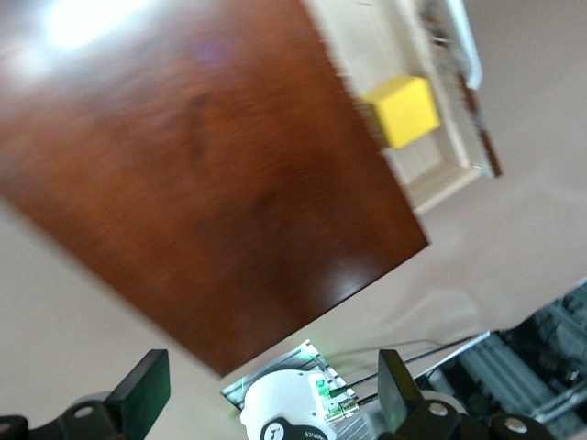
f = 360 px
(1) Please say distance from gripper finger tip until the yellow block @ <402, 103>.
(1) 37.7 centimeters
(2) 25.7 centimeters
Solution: (2) 25.7 centimeters
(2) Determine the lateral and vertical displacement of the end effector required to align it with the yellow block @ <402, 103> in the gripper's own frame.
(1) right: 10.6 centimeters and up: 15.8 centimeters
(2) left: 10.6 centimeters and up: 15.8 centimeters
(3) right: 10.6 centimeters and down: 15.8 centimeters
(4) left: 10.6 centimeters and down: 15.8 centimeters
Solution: (1) right: 10.6 centimeters and up: 15.8 centimeters
